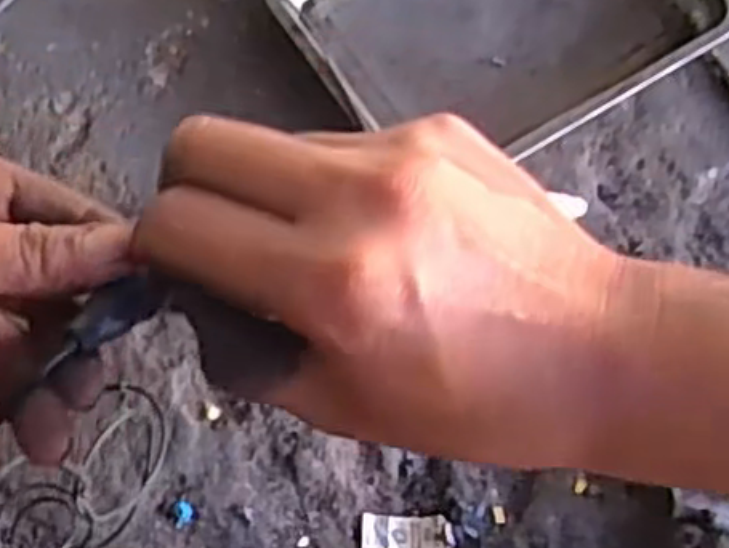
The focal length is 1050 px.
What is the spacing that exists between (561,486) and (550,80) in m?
0.33

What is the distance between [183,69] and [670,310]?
0.67 m

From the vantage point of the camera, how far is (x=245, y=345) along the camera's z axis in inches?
11.77

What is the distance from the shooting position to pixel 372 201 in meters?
0.26

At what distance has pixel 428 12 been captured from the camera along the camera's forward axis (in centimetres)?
91.6

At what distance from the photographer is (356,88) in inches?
34.56

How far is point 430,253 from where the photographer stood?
10.19 inches

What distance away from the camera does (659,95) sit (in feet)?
2.91

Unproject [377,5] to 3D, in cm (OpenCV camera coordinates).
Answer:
(1.1, -23.7, 90.9)

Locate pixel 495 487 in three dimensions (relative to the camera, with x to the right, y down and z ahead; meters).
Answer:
(0.095, 0.152, 0.783)

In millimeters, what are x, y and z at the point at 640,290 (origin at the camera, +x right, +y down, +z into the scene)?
(75, 4, 289)

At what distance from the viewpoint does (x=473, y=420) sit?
10.66 inches

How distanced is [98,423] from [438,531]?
25.1 centimetres

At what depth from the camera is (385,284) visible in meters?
0.25

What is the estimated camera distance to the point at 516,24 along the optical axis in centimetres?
91.7
